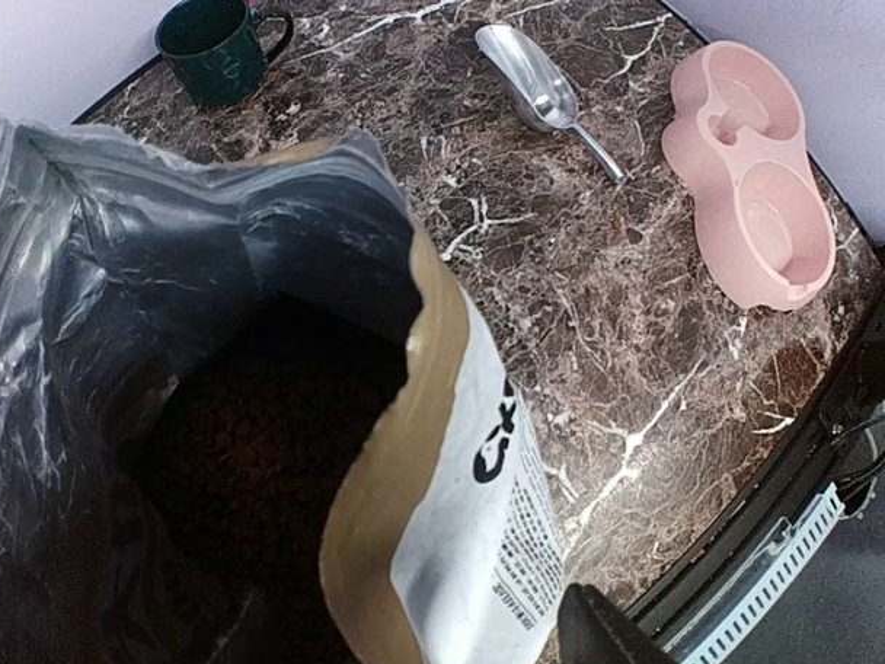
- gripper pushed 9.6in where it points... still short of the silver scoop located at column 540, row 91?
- Yes.
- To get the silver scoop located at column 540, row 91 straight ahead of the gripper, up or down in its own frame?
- Go up.
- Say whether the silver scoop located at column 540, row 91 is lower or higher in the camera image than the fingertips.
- In the camera image, the silver scoop located at column 540, row 91 appears higher than the fingertips.
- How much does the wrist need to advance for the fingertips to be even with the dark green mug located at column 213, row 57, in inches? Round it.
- Looks like 14in.
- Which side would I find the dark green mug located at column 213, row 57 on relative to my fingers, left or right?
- I'd say left.
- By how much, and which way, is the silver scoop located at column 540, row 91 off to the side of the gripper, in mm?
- About 110mm right, I think.
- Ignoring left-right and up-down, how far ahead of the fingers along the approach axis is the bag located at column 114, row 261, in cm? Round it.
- Roughly 6cm ahead of the tips.
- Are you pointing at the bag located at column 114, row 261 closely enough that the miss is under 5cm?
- No.
